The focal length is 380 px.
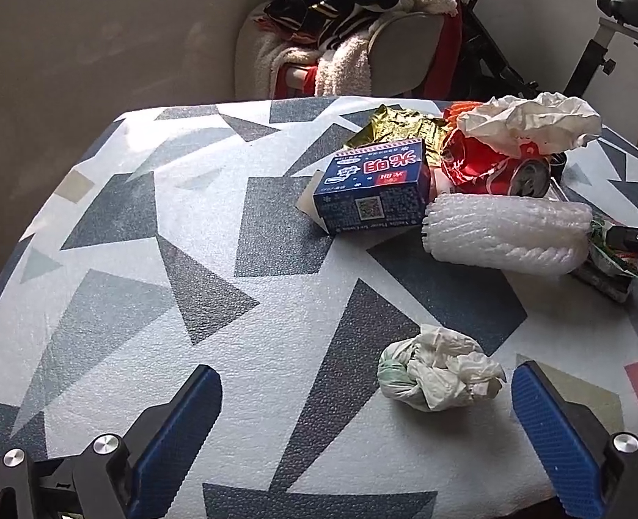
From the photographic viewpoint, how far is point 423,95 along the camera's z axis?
103.3 cm

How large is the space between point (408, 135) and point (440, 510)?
37.9 cm

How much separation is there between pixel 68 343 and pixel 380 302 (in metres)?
0.234

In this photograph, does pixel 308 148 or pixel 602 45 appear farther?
pixel 602 45

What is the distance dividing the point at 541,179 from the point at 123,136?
54.3cm

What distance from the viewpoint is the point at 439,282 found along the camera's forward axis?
10.46 inches

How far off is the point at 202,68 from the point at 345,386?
1197mm

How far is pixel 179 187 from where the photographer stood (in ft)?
1.238

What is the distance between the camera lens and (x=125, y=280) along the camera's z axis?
0.278 m

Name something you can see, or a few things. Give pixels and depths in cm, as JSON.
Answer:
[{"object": "white foam sleeve", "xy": [508, 236], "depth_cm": 22.4}, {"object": "blue carton", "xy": [376, 190], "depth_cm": 27.1}, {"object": "crumpled tissue wad", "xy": [437, 370], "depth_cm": 16.8}, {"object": "red can", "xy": [495, 162], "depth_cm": 29.4}, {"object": "patterned table", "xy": [123, 282], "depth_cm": 27.6}]

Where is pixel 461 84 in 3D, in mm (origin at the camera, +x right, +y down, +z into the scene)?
(489, -626, 1165)

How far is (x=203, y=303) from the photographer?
0.849 ft

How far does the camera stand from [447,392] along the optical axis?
0.159 metres

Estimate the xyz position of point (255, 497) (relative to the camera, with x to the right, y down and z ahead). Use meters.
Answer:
(-0.036, 0.119, 0.162)

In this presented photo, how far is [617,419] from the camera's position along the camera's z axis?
16.7 centimetres

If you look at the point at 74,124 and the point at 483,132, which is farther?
the point at 74,124

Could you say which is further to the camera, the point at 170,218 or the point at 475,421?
the point at 170,218

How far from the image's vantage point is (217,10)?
3.250ft
